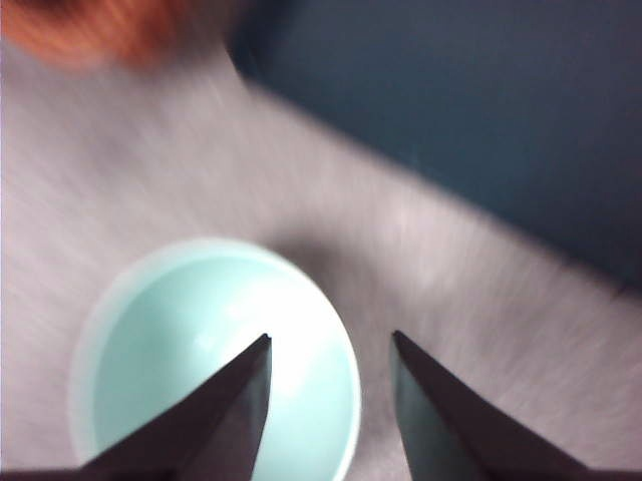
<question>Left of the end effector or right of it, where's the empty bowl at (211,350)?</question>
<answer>left</answer>
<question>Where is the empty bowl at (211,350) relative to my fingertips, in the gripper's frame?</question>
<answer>Left 6.3 centimeters; down 6.9 centimeters; forward 9.7 centimeters</answer>
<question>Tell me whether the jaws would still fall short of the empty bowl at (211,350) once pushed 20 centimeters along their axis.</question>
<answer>No</answer>
